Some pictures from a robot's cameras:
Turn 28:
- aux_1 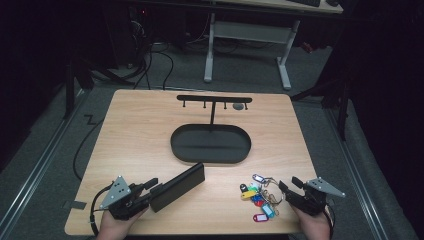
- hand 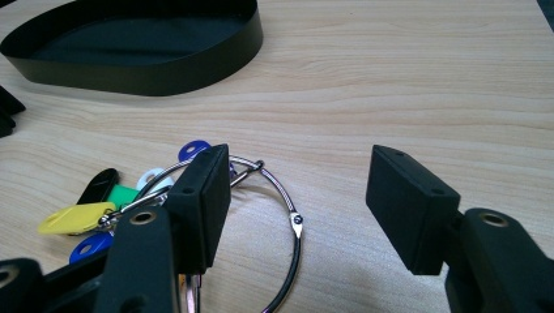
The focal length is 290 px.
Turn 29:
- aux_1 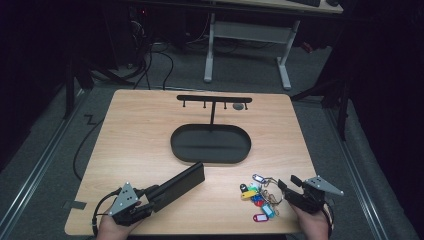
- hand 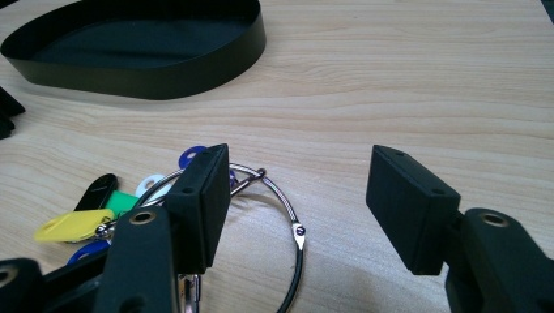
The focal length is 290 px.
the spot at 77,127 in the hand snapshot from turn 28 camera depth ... 22.7 cm
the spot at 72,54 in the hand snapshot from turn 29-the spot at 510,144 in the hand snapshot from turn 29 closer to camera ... The spot at 510,144 in the hand snapshot from turn 29
